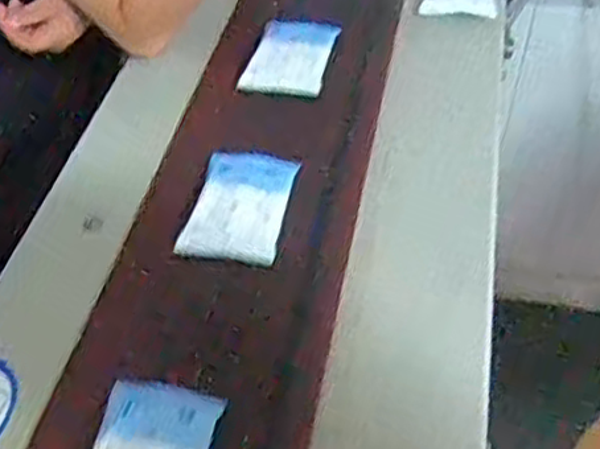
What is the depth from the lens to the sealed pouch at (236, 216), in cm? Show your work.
Edges: (252, 152), (223, 260)
Real span across the view ≈ 10.2 cm
Span in the image = √((252 − 223)² + (260 − 152)²) = 112 px
Focal length ≈ 850 px
Distance = focal length × real span / span in the image = 850 × 10.2 / 112 = 77.4 cm
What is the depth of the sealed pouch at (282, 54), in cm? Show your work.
Edges: (236, 88), (339, 27)
Real span across the view ≈ 13.2 cm
Span in the image = √((339 − 236)² + (88 − 27)²) = 120 px
Distance = focal length × real span / span in the image = 850 × 13.2 / 120 = 93.5 cm
